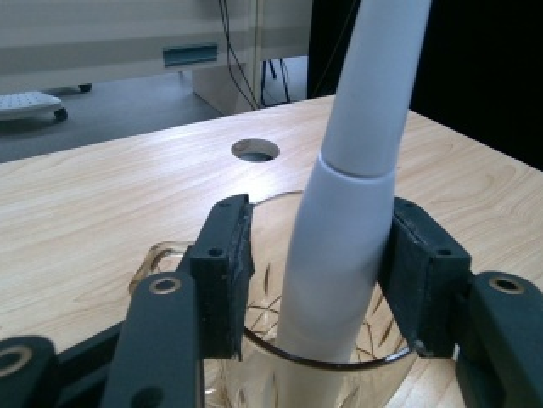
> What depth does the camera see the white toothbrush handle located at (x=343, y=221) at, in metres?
About 0.084 m.
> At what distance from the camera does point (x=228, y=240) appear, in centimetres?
Maybe 8.0 cm.
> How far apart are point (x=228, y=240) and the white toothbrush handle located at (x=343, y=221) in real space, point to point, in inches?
Around 1.0 in, point to point.
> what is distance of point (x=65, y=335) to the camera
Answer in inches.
Depth: 7.9 in.
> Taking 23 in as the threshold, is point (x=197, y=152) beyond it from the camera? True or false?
false
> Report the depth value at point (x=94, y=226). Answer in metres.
The camera is 0.272 m from point (x=94, y=226).
